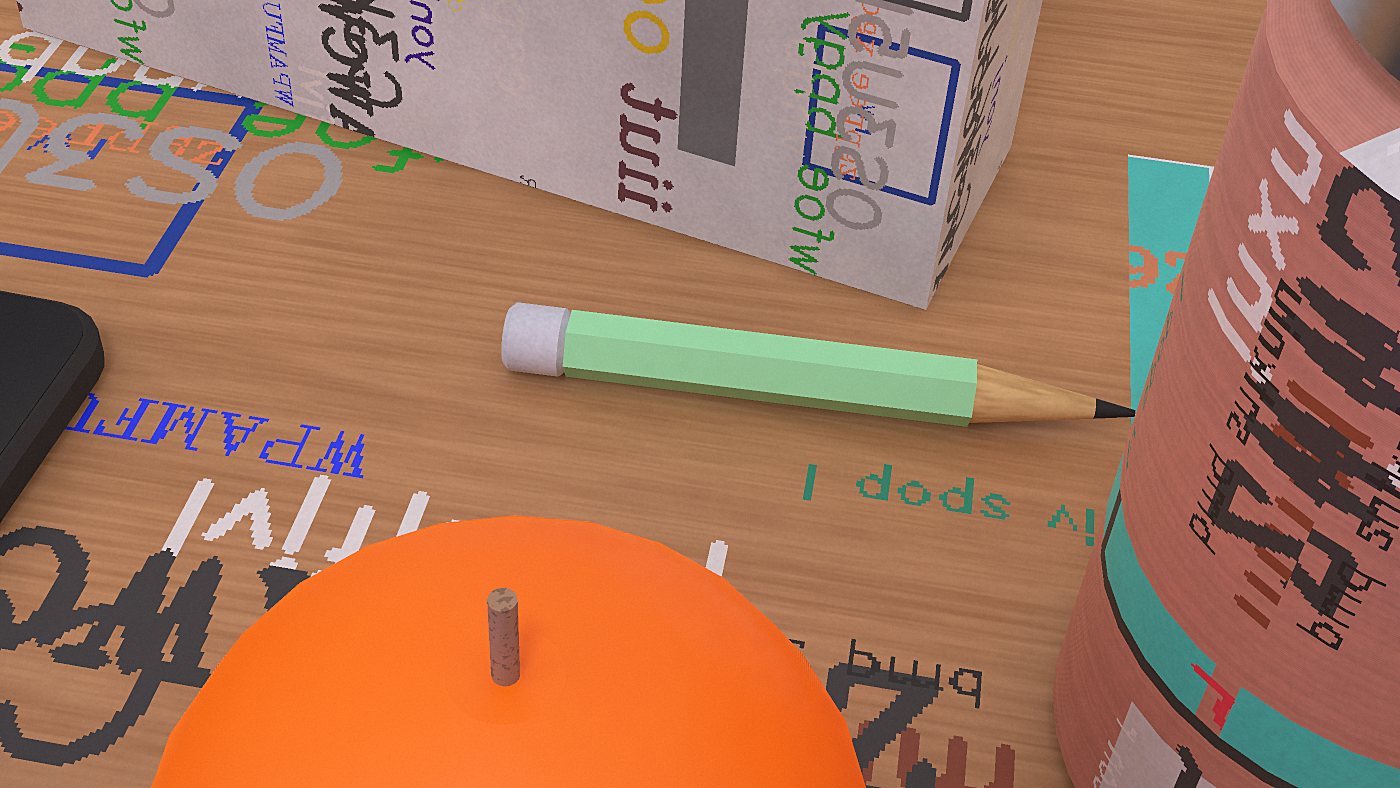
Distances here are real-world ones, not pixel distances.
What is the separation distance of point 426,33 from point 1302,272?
0.594 feet

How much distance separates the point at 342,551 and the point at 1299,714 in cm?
13.2

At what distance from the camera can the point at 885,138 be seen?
269 millimetres

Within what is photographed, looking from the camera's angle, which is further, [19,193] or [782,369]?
[19,193]

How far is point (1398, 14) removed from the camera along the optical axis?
0.138 m

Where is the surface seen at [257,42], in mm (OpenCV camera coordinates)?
(-80, -63, 312)

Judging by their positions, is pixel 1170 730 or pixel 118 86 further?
pixel 118 86

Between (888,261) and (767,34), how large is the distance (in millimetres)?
44

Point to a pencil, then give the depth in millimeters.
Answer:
(781, 369), 264 millimeters

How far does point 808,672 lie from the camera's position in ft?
0.556

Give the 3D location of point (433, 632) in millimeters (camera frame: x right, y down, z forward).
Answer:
(-24, 21, 153)

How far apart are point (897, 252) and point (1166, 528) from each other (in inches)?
4.27

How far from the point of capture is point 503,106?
11.71 inches

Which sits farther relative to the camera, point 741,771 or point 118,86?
point 118,86

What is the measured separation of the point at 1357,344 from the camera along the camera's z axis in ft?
0.487

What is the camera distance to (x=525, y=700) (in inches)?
5.79

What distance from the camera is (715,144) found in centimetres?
28.4

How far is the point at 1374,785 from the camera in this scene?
17.5 cm
